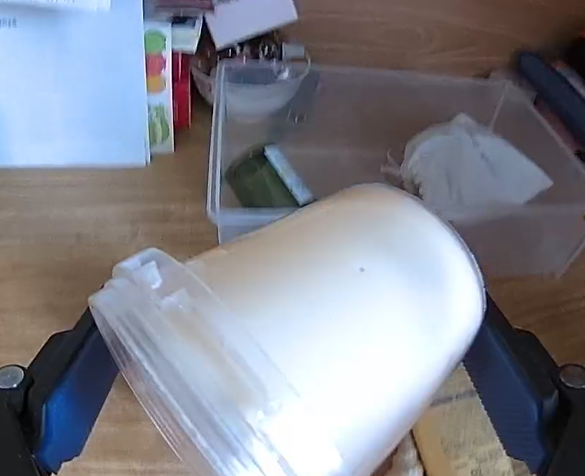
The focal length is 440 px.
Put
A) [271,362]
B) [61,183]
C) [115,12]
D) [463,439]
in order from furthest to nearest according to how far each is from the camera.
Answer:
1. [61,183]
2. [115,12]
3. [463,439]
4. [271,362]

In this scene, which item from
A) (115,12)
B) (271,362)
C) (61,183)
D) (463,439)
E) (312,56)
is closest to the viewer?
(271,362)

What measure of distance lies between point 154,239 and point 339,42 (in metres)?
0.285

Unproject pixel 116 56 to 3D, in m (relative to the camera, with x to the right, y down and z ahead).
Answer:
(-0.123, -0.122, 0.269)

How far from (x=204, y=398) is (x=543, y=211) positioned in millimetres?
239

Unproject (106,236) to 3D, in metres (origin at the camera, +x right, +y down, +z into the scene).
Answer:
(-0.126, 0.002, 0.282)

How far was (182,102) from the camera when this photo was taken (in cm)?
32.7

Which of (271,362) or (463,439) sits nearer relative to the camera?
(271,362)

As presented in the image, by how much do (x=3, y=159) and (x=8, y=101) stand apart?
5.7 centimetres

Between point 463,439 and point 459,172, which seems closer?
point 463,439

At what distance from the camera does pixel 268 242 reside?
3.62 inches

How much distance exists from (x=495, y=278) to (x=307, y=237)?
0.818 ft

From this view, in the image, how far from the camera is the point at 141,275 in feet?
0.261

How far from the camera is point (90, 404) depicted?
0.086 meters

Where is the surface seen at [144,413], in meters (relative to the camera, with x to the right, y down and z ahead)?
(-0.076, 0.094, 0.208)

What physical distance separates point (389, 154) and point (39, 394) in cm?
34.6

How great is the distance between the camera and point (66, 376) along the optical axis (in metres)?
0.077

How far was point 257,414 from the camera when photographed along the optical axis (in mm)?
67

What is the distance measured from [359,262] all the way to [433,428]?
15.1 cm

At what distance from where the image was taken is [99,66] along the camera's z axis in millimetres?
271

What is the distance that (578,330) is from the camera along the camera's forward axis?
10.58 inches

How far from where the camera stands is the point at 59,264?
0.853ft
